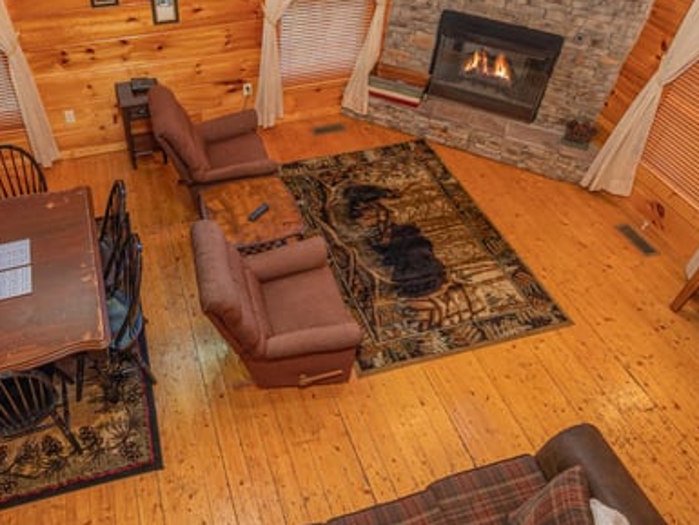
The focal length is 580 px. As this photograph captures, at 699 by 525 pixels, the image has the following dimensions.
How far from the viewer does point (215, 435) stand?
352 cm

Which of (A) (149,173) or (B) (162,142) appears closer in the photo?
(B) (162,142)

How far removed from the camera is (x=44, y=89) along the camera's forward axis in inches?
180

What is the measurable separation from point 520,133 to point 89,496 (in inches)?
173

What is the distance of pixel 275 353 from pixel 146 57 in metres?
3.09

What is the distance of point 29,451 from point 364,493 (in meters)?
1.94

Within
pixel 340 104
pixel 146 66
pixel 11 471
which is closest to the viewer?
pixel 11 471

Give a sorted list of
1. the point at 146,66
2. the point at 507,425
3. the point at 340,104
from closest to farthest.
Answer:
1. the point at 507,425
2. the point at 146,66
3. the point at 340,104

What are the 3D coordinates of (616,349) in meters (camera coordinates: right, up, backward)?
(1.71, -0.54, -4.32)

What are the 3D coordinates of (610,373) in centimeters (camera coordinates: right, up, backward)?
(162, -67, -418)

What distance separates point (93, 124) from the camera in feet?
16.4

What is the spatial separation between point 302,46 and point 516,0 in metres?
1.88

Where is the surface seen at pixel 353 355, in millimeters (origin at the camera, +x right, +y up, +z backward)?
(-18, -510, -3471)

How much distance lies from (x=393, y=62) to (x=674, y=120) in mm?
2294

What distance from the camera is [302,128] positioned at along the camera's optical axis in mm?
5723

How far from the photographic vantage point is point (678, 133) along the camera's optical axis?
15.5 feet

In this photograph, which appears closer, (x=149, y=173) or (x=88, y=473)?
(x=88, y=473)

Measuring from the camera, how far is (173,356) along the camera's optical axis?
383 cm

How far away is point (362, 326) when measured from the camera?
4.19 meters

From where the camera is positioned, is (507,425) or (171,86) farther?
(171,86)

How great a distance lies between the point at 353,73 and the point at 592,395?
342cm

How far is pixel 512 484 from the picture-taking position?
302 cm

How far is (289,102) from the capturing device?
570 centimetres
